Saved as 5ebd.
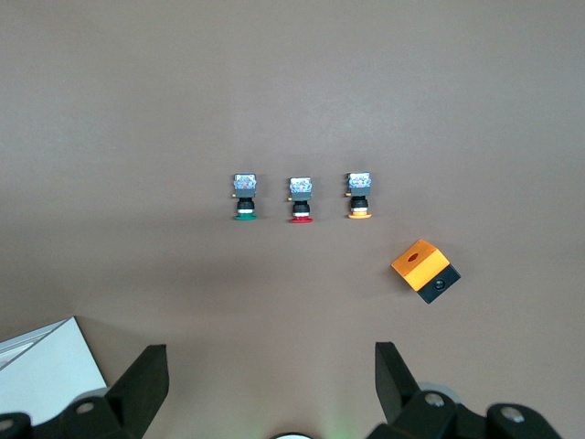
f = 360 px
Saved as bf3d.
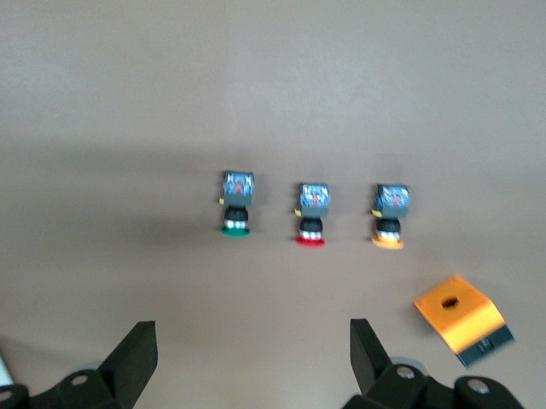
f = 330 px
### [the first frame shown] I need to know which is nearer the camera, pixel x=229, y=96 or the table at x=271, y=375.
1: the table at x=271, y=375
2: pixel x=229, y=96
2

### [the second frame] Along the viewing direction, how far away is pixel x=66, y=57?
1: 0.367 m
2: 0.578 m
1

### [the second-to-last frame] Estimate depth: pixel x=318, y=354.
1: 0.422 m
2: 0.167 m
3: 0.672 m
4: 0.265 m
3

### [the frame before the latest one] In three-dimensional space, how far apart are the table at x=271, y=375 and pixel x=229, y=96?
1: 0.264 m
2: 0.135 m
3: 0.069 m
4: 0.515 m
4

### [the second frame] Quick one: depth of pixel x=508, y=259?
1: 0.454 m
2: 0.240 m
1

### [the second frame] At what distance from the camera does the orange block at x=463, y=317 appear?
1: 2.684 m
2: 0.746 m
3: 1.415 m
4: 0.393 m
4

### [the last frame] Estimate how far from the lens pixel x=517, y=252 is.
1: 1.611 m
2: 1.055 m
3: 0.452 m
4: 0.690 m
3

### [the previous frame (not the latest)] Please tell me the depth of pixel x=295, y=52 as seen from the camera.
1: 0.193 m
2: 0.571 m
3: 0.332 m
2

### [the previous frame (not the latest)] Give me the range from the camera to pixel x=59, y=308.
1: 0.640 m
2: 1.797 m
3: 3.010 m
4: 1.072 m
1

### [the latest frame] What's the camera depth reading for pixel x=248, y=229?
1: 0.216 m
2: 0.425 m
2

